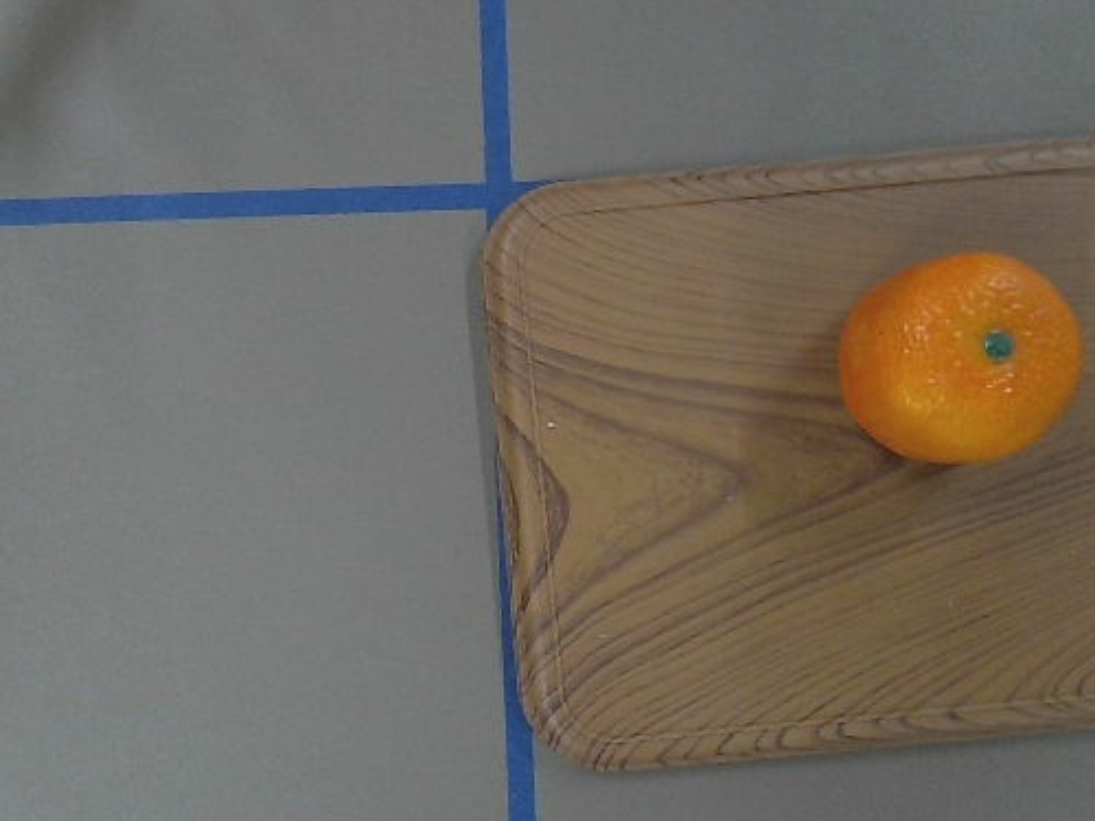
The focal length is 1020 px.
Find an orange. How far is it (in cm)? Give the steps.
Pixel: (960, 355)
Edges: (962, 255), (962, 463)
Apparent size = 463 − 255 = 208 px
Actual size ≈ 6.7 cm
Distance from the camera = focal length × actual size / apparent size = 1020 × 6.7 / 208 = 32.9 cm
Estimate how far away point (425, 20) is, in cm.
39.0
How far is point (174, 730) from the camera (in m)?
0.381
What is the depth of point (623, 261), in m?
0.374
